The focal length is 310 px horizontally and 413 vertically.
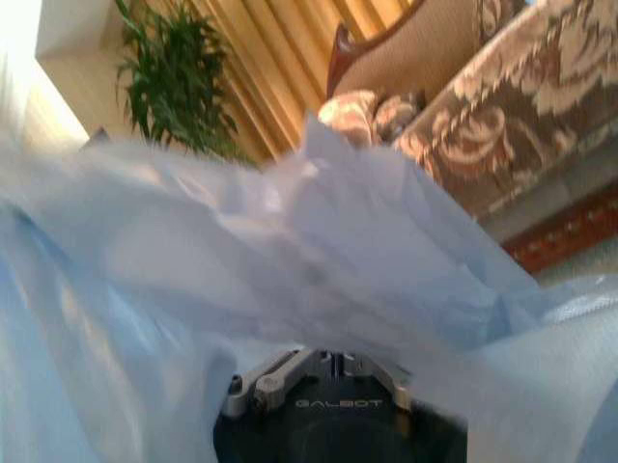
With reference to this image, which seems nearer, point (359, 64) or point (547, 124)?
point (547, 124)

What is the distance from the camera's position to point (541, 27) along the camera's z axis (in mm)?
591

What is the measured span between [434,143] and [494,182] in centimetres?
14.3

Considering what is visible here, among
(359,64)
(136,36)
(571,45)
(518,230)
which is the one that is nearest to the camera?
(571,45)

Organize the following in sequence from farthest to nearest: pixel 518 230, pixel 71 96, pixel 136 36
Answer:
pixel 71 96
pixel 136 36
pixel 518 230

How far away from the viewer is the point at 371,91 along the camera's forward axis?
5.131 feet

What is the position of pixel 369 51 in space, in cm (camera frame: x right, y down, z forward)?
(28.8, -70.2, 157.8)

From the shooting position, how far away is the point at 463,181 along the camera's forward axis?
0.69 m

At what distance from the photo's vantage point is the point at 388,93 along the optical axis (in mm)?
1511

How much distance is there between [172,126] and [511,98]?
6.399 feet

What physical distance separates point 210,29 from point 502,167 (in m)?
2.07

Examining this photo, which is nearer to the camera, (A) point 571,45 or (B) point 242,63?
(A) point 571,45

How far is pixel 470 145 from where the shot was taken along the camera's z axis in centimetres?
67.2

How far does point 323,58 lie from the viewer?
2372 mm

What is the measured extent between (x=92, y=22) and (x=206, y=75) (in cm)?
108.5

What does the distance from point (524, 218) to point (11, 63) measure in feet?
10.35

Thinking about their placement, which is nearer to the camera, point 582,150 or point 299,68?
point 582,150

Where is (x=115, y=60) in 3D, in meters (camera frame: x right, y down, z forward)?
(-1.620, -1.090, 2.556)

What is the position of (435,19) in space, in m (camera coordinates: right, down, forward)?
(0.545, -0.718, 1.372)

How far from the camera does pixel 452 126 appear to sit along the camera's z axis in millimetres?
687

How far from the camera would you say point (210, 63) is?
211.9cm

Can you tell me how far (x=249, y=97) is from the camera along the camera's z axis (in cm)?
270.7

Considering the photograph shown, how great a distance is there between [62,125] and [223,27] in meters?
1.34
